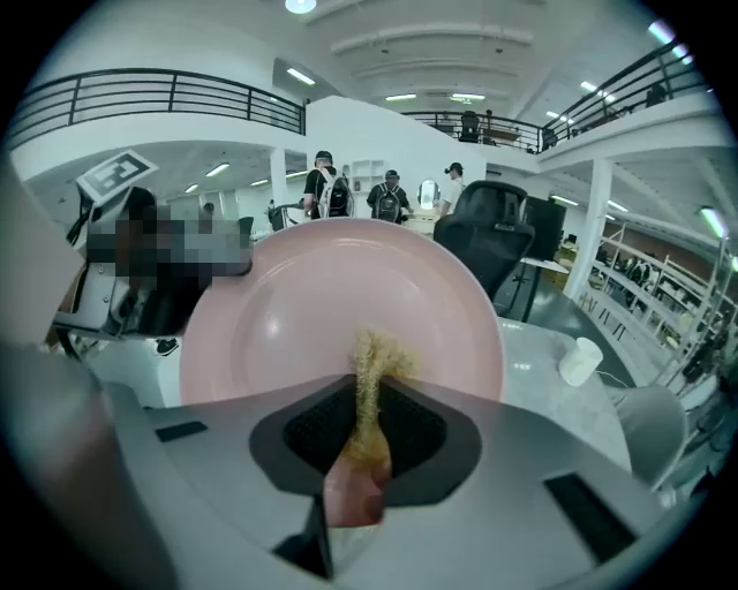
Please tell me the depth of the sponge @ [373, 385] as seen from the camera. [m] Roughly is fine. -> approx. 0.10 meters
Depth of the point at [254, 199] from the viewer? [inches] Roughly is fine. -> approx. 169 inches
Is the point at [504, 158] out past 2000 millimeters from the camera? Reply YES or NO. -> YES
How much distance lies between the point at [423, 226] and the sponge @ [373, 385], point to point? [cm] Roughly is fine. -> approx. 341 centimeters
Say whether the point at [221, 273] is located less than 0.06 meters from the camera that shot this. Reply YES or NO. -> NO
